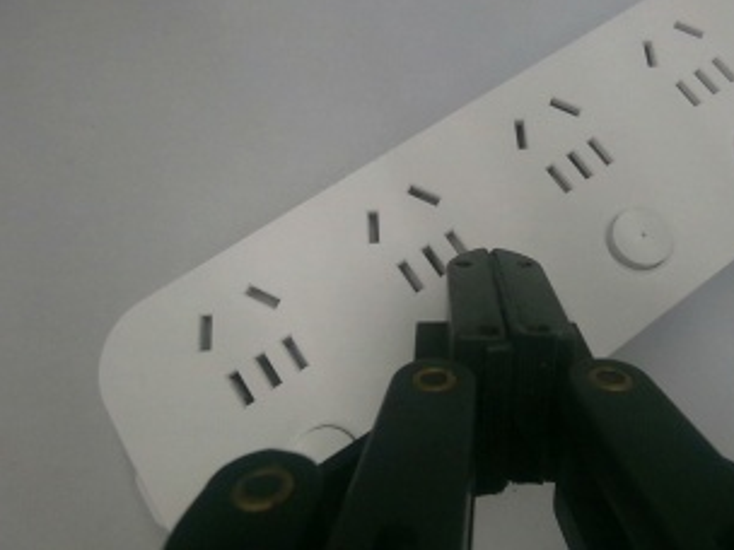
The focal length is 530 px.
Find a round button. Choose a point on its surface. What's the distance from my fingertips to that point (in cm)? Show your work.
Where the fingertips would meet: pixel (472, 290), depth ≈ 11.2 cm
Round button: pixel (638, 237), depth ≈ 11.9 cm
Forward = object depth - fingertip depth = 11.9 - 11.2 = 0.7 cm
Right of the fingertips ≈ 3.8 cm
Down from the fingertips ≈ -1.2 cm
Distance = √(forward² + right² + down²) = √(0.7² + 3.8² + (-1.2)²) = 4.0 cm
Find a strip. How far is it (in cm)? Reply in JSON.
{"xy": [341, 261], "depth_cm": 11.7}
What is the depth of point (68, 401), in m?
0.135
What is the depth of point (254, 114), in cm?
16.1
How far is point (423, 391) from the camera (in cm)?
6.7
